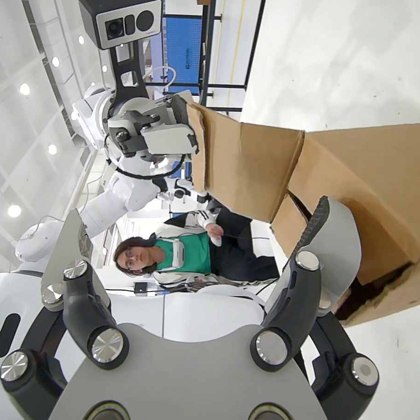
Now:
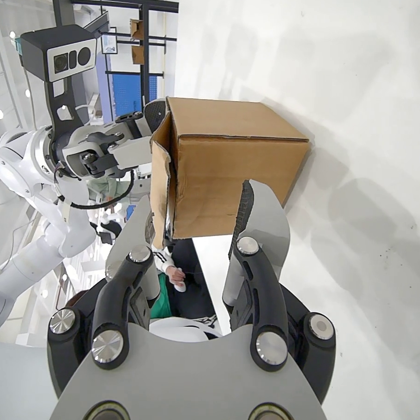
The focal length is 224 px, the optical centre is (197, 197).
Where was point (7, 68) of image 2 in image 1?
[61, 13]
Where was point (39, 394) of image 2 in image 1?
hidden
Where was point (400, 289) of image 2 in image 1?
out of view
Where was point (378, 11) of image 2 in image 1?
out of view
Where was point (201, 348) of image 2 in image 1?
on the gripper
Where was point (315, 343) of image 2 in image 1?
on the gripper
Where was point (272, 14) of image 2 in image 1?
out of view
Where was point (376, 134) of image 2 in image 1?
out of view
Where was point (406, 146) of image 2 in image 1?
out of view
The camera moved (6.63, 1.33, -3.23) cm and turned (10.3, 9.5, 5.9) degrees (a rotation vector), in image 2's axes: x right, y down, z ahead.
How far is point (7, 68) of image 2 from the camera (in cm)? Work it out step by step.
Match in image 1: (61, 13)
Lens distortion: too large to triangulate
Depth ≈ 407.3 cm
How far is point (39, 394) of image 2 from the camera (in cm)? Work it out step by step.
Match in image 1: hidden, so can't triangulate
Depth ≈ 33.7 cm
